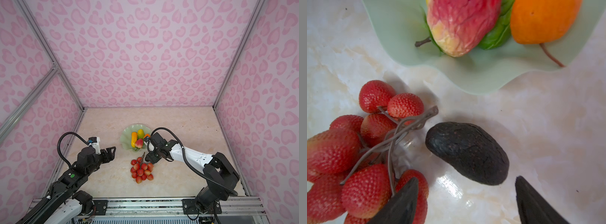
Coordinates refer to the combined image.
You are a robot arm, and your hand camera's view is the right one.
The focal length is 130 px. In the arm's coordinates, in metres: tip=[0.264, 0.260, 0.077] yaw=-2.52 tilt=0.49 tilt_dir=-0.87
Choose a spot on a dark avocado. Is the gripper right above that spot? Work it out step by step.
Dark avocado: at (467, 153)
Where the gripper would land: (465, 169)
Error right in the picture ≈ 0.001 m
Error up in the picture ≈ 0.014 m
Picture right, in the arm's axes = (cos(yaw), sin(yaw)) = (cos(-2.52), sin(-2.52)) = (-0.813, -0.582)
Picture up, in the arm's axes = (-sin(yaw), cos(yaw)) = (0.582, -0.813)
Move = error right * picture right + error up * picture up = 0.001 * (-0.813, -0.582) + 0.014 * (0.582, -0.813) = (0.007, -0.012) m
Goal = tip + move = (0.264, 0.260) + (0.007, -0.012) = (0.271, 0.248) m
Length of the move = sqrt(0.007^2 + (-0.012)^2) = 0.014 m
Lined up (within 0.02 m)? 0.014 < 0.02, so yes
